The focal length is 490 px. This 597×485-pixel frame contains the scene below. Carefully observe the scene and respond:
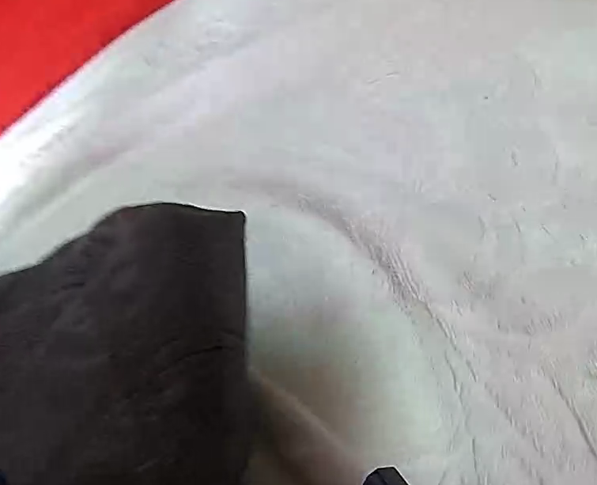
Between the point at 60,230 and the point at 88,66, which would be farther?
the point at 88,66

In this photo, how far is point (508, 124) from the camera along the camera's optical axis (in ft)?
0.658

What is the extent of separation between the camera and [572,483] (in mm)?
115

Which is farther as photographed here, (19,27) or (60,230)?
(19,27)

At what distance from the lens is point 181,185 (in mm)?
254

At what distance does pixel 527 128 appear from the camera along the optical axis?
7.72 inches

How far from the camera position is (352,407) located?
152 millimetres

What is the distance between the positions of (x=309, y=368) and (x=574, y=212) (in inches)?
4.65

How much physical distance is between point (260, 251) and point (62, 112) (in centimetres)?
32.2

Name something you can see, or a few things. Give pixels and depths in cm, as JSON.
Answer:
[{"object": "white bed cover", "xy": [528, 250], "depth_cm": 16.4}]

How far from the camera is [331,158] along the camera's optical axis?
0.224m

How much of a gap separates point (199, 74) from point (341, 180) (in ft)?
0.566

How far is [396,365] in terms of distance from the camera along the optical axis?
0.156 metres

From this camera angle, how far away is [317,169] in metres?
0.223

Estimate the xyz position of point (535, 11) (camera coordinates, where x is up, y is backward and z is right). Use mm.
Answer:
(141, -244, 148)

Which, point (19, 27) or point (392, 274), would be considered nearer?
point (392, 274)

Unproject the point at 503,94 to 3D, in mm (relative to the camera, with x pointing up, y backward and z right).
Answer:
(73, -212, 100)

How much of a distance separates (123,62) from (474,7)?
32.6 cm
